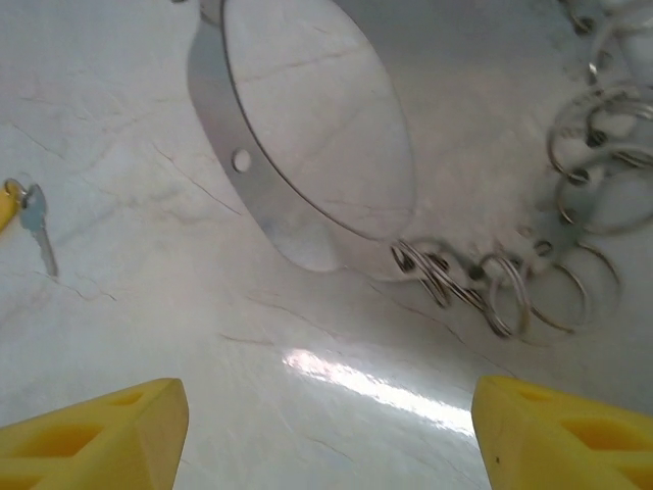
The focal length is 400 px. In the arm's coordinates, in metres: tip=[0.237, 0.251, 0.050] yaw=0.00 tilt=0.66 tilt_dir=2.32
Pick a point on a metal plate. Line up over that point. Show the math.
Metal plate: at (484, 71)
Going straight down, the gripper lands at: (385, 356)
Gap right in the picture ≈ 0.031 m
Gap up in the picture ≈ 0.082 m
Picture right, in the arm's axes = (cos(yaw), sin(yaw)) = (cos(0.00), sin(0.00)) = (1.000, 0.000)
Picture up, in the arm's axes = (-sin(yaw), cos(yaw)) = (0.000, 1.000)
Move = gap right · picture right + gap up · picture up = 0.031 · (1.000, 0.000) + 0.082 · (0.000, 1.000) = (0.031, 0.082) m
Goal = tip + move = (0.237, 0.251) + (0.031, 0.082) = (0.268, 0.333) m
Length of the move = √(0.031² + 0.082²) = 0.088 m
Lined up before moving (within 0.02 m)? 0.088 ≥ 0.02, so no
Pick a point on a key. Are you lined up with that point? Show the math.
Key: at (33, 206)
Going straight down, the gripper lands at: (385, 356)
Gap right in the picture ≈ -0.208 m
Gap up in the picture ≈ 0.061 m
Picture right, in the arm's axes = (cos(yaw), sin(yaw)) = (cos(0.00), sin(0.00)) = (1.000, 0.000)
Picture up, in the arm's axes = (-sin(yaw), cos(yaw)) = (0.000, 1.000)
Move = gap right · picture right + gap up · picture up = -0.208 · (1.000, 0.000) + 0.061 · (0.000, 1.000) = (-0.208, 0.061) m
Goal = tip + move = (0.237, 0.251) + (-0.208, 0.061) = (0.029, 0.312) m
Length of the move = √((-0.208)² + 0.061²) = 0.217 m
Lined up (within 0.02 m)? 0.217 ≥ 0.02, so no
